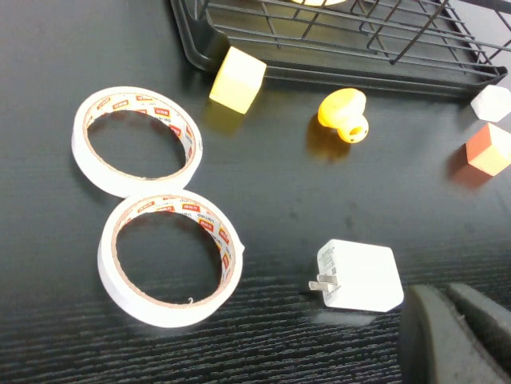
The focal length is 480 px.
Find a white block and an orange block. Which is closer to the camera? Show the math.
White block: pixel (490, 104), depth ≈ 62.3 cm
Orange block: pixel (489, 148), depth ≈ 54.7 cm
Depths: 54.7 < 62.3
Answer: orange block
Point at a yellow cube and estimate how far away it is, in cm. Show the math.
Position in the image: (238, 80)
Edge pixels: (226, 105), (250, 56)
Apparent size = √((250 - 226)² + (105 - 56)²) = 55 px
Actual size ≈ 5.0 cm
Depth = focal length · actual size / apparent size = 480 · 5.0 / 55 = 43.6 cm
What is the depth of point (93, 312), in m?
0.304
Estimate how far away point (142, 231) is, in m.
0.347
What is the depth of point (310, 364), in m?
0.342
